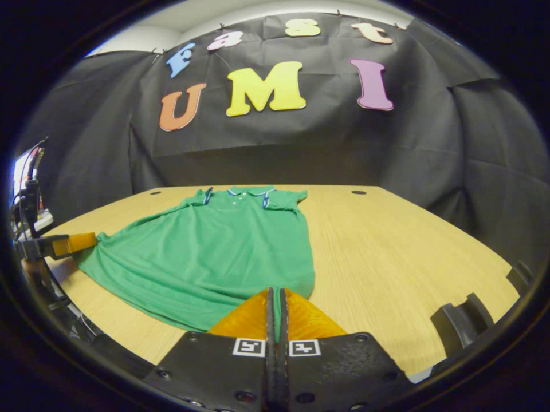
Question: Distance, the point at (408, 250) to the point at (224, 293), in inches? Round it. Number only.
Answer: 11

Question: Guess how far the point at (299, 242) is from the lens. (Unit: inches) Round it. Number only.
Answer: 11

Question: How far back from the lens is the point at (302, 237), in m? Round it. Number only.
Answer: 0.29

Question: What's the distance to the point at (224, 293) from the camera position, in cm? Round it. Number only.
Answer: 17

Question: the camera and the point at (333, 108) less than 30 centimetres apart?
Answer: no

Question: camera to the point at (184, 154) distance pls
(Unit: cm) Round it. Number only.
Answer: 76

